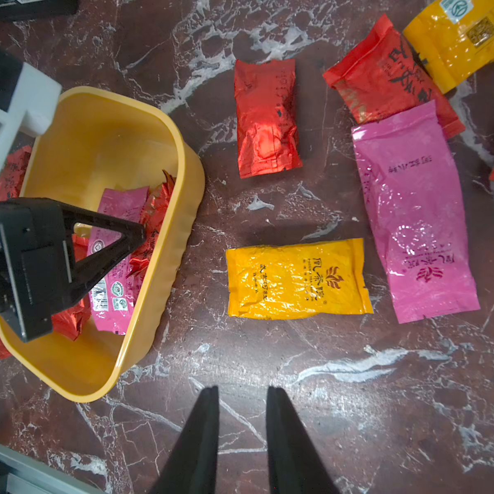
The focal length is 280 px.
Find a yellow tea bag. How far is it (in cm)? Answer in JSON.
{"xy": [297, 278], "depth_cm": 21.4}
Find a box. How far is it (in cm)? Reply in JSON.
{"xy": [190, 179], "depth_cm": 23.1}
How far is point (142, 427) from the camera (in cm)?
29.5
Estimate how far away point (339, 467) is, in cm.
23.4
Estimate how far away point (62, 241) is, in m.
0.159
